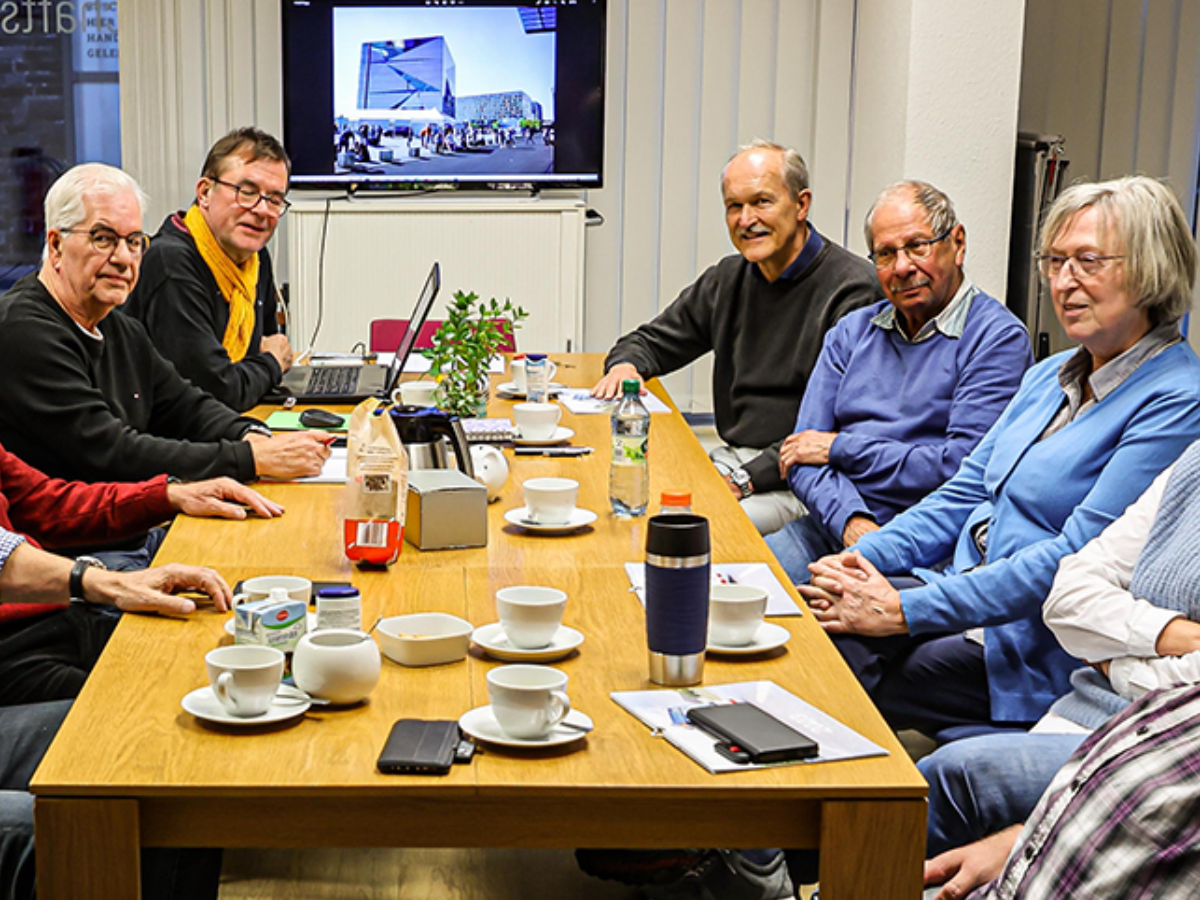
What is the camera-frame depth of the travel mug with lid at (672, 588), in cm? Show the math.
Edge pixels: (679, 511), (674, 686)
True size across the view ≈ 19.9 cm
Size in the image = √((679 − 674)² + (686 − 511)²) = 175 px
Focal length ≈ 1940 px
Distance from the camera = focal length × true size / size in the image = 1940 × 19.9 / 175 = 220.6 cm
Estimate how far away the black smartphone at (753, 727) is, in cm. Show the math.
Edge pixels: (686, 713), (819, 750)
True size across the view ≈ 14.2 cm
Size in the image = √((819 − 686)² + (750 − 713)²) = 138 px
Distance from the camera = focal length × true size / size in the image = 1940 × 14.2 / 138 = 199.6 cm
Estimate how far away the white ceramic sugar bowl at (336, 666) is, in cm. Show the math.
Edge pixels: (291, 666), (381, 666)
True size across the view ≈ 9.9 cm
Size in the image = 381 − 291 = 90 px
Distance from the camera = focal length × true size / size in the image = 1940 × 9.9 / 90 = 213.4 cm
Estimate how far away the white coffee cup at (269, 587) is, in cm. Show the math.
Edge pixels: (237, 588), (312, 592)
True size across the view ≈ 9.7 cm
Size in the image = √((312 − 237)² + (592 − 588)²) = 75 px
Distance from the camera = focal length × true size / size in the image = 1940 × 9.7 / 75 = 250.9 cm
